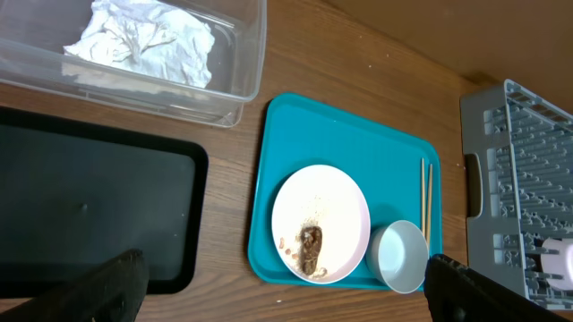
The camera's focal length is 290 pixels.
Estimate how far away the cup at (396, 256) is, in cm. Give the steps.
Physical size ≈ 12.3 cm
Edges: (390, 288), (404, 220)
Size in the image = √((404 - 390)² + (288 - 220)²) = 69 px
Depth = focal length × physical size / size in the image = 290 × 12.3 / 69 = 51.7 cm
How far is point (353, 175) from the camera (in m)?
0.537
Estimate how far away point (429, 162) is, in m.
0.637
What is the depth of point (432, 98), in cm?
69.2
